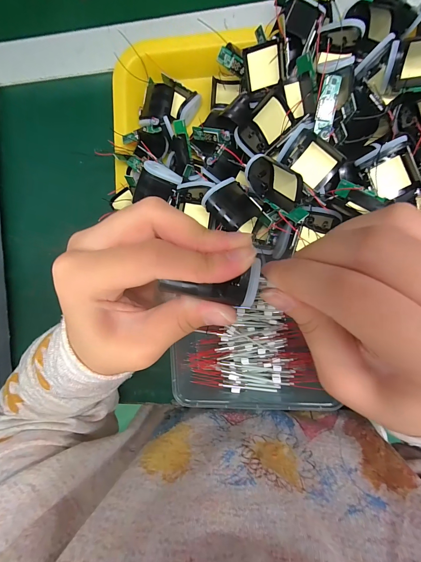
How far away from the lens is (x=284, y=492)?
0.185 meters

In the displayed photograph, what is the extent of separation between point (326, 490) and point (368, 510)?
0.027 metres

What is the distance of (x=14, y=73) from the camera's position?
319 mm

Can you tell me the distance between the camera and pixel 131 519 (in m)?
0.188

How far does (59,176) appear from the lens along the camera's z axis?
0.346 meters

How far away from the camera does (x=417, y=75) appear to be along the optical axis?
202 mm

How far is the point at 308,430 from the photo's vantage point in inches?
9.76

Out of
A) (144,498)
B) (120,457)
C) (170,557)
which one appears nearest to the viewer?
(170,557)

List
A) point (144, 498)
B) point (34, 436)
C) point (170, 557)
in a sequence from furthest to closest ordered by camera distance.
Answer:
point (34, 436) > point (144, 498) > point (170, 557)

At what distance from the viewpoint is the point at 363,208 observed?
8.09 inches

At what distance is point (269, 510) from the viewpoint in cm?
18.0

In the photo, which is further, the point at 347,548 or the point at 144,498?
the point at 144,498

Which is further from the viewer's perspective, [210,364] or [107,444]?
[210,364]

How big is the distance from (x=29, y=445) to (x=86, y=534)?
8.6 centimetres

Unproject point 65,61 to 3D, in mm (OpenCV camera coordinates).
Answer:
(-170, -258, 310)

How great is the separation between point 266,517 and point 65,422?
18.5 cm

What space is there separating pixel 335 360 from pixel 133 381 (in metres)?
0.281

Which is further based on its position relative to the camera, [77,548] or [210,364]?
[210,364]

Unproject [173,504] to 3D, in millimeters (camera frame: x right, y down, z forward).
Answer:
(-27, 163, 192)

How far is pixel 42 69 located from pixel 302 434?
0.494 metres

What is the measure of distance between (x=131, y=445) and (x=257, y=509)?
16.7 cm

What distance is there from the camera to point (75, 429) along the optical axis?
0.807 feet

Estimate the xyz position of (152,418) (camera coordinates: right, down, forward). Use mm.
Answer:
(-75, 175, 336)
